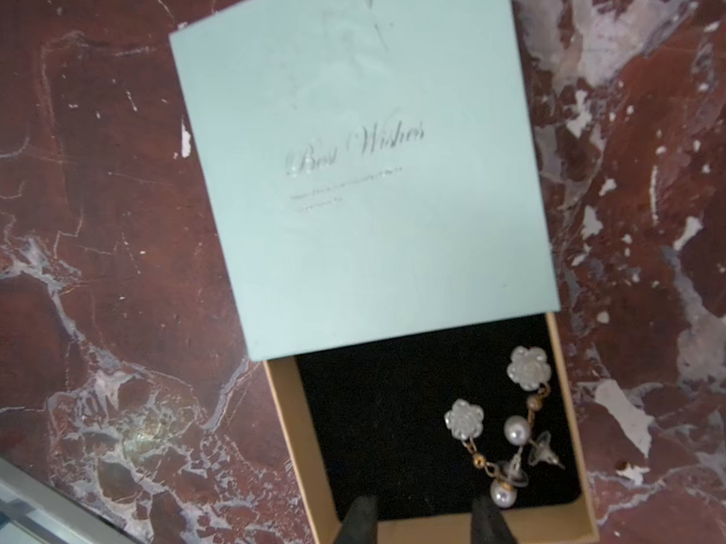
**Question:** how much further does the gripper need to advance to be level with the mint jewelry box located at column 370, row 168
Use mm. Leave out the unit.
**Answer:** 44

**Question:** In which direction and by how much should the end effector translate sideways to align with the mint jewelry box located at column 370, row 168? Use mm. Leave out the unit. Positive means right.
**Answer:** -14

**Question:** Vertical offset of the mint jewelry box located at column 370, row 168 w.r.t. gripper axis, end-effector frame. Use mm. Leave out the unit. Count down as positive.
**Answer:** -68

